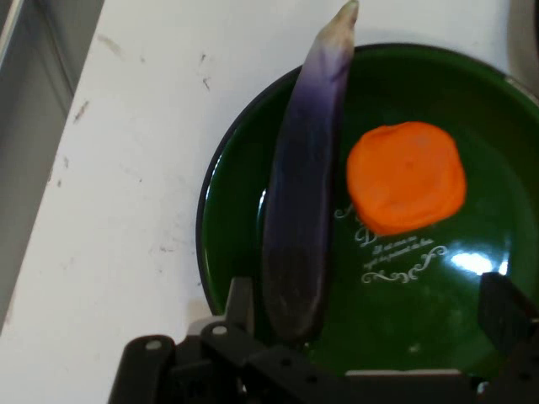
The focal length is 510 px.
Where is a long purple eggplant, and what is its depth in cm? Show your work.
Pixel: (304, 203)
Edges: (285, 340), (320, 31)
Apparent span = √((320 − 285)² + (340 − 31)²) = 311 px
Actual span ≈ 17.5 cm
Distance = focal length × actual span / apparent span = 510 × 17.5 / 311 = 28.7 cm
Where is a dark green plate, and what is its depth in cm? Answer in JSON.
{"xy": [232, 197], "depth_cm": 32.7}
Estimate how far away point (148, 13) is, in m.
0.376
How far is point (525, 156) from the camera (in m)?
0.297
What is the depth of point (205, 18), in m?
0.366
